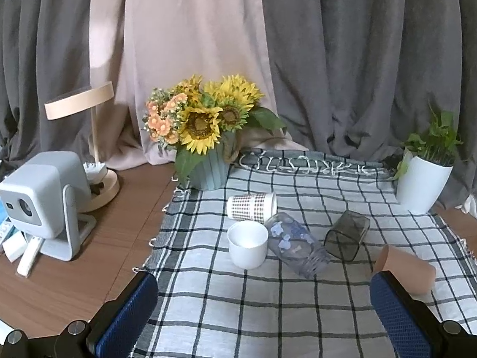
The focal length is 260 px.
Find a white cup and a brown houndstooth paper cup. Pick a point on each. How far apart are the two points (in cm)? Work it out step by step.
White cup: at (246, 237), depth ≈ 43.4 cm
Brown houndstooth paper cup: at (256, 207), depth ≈ 50.8 cm
Difference across the image ≈ 5.1 cm
Depth difference = 50.8 - 43.4 = 7.4 cm
Total distance = sqrt(difference across the image^2 + depth difference^2) = sqrt(5.1^2 + 7.4^2) = 9.0 cm
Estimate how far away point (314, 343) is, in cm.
33.0
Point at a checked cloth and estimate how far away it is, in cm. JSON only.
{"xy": [265, 342], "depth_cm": 33.1}
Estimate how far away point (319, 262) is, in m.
0.40
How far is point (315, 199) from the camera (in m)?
0.63
